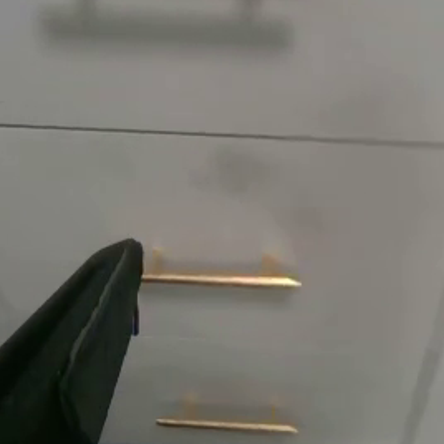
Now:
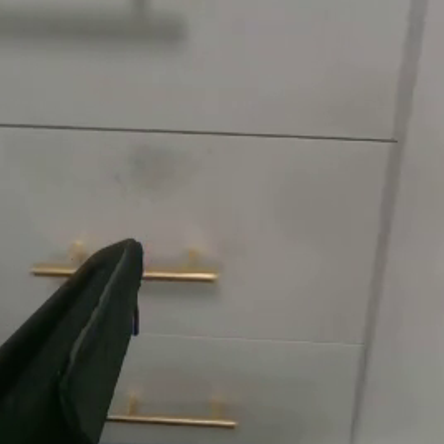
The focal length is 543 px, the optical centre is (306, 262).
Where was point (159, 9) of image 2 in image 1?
[268, 14]
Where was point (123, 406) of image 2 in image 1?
[175, 410]
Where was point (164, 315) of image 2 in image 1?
[230, 320]
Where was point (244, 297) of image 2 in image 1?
[310, 302]
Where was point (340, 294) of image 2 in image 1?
[407, 300]
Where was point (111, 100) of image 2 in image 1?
[206, 105]
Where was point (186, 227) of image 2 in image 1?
[262, 233]
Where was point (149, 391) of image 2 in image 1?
[205, 396]
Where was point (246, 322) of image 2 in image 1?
[308, 327]
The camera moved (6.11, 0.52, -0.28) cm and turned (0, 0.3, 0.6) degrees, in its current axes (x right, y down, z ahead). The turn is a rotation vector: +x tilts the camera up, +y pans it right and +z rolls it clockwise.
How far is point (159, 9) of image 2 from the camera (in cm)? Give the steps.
Match in image 1: (268, 14)
Lens distortion: small
Without the rotation = (268, 14) rotated by (0, -0.3, -0.6) degrees = (263, 14)
Parallax in x = 263 − 159 = 104 px
Pixels from centre = 263 − 306 = -43 px
Depth = (focal length × move right − pixels from centre × move ahead) ÷ parallax = (543 × 6.11 − (-43) × (-0.28)) ÷ 104 = (3317.73 − 12.04) ÷ 104 = 3305.69 ÷ 104 = 31.8 cm
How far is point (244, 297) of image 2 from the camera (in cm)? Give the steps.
Match in image 1: (310, 302)
Lens distortion: small
Without the rotation = (310, 302) rotated by (0, -0.3, -0.6) degrees = (308, 302)
Parallax in x = 308 − 244 = 64 px
Pixels from centre = 308 − 306 = 2 px
Depth = (focal length × move right − pixels from centre × move ahead) ÷ parallax = (543 × 6.11 − 2 × (-0.28)) ÷ 64 = (3317.73 − (-0.56)) ÷ 64 = 3318.29 ÷ 64 = 51.8 cm
